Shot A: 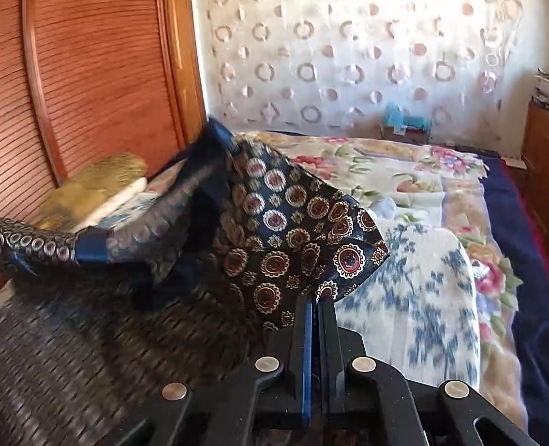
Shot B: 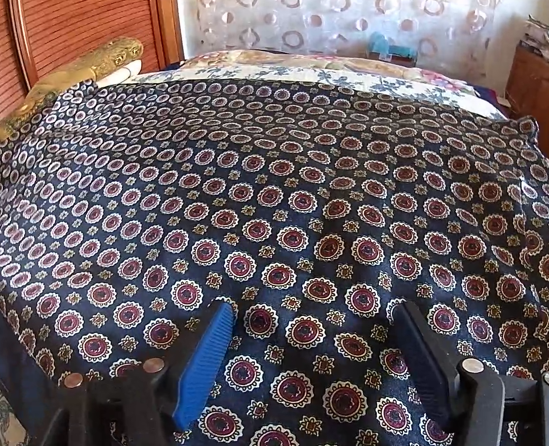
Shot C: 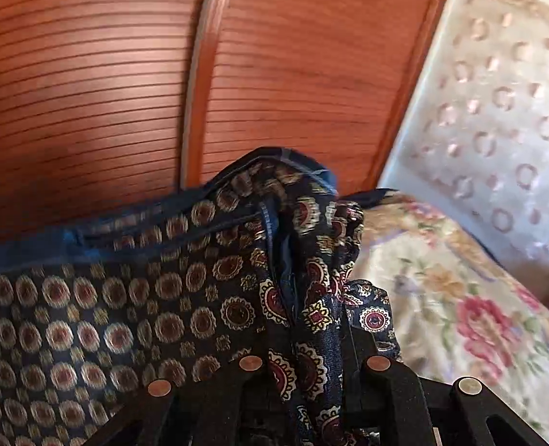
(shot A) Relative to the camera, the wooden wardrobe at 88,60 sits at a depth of 0.8m.
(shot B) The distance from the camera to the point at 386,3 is 1.5m.
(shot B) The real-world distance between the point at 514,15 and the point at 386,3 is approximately 0.9m.
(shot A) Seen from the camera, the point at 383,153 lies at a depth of 1.2m.
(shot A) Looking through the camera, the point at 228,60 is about 2.1m away.
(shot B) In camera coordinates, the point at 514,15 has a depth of 1.1m.
